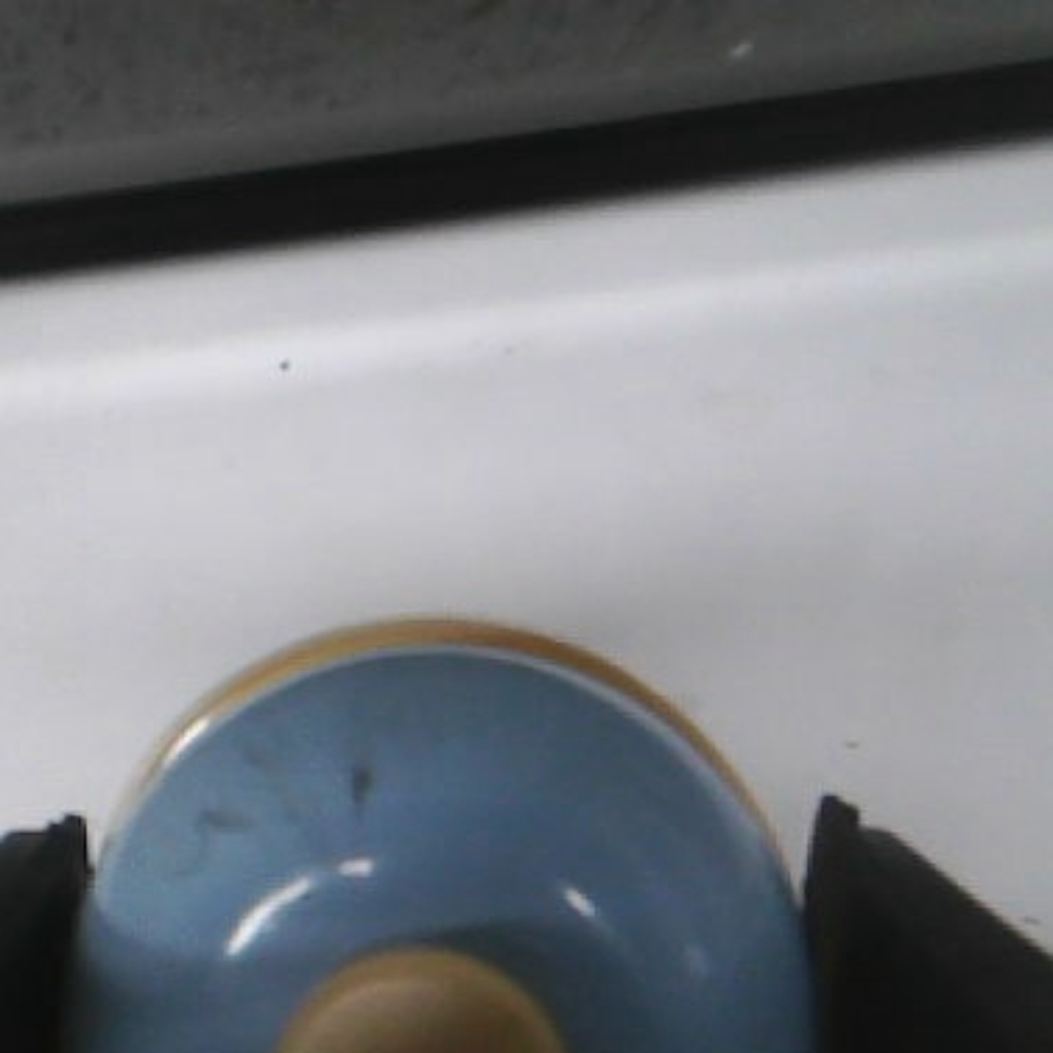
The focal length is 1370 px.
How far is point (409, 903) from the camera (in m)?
0.089
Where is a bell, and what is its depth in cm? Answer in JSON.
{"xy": [389, 842], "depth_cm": 9.0}
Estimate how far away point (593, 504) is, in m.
0.225
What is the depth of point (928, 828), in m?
0.220
